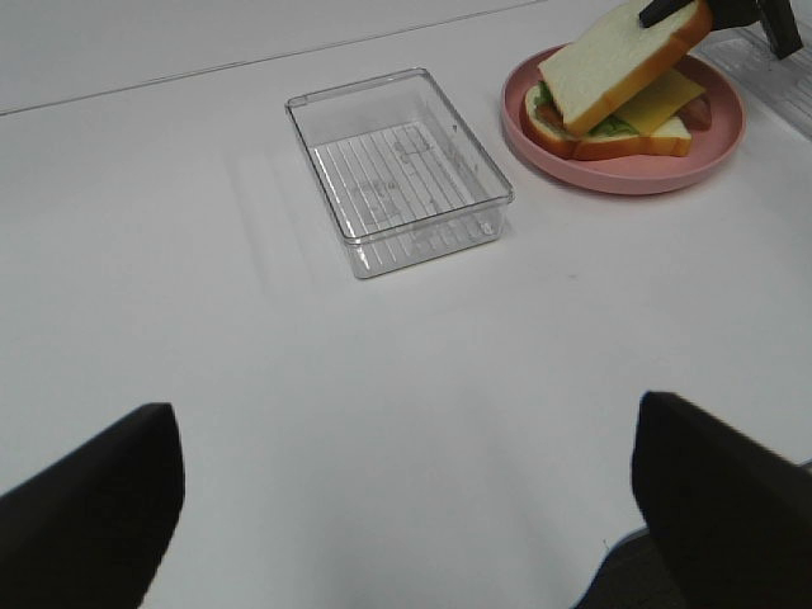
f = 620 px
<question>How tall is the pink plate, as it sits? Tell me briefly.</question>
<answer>Its top is 2.9 centimeters up.</answer>
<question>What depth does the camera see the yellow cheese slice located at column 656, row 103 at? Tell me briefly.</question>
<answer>The depth is 55.3 centimeters.</answer>
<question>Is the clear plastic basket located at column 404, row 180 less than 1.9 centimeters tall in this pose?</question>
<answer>no</answer>
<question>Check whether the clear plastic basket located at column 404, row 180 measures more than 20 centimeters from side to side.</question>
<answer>no</answer>
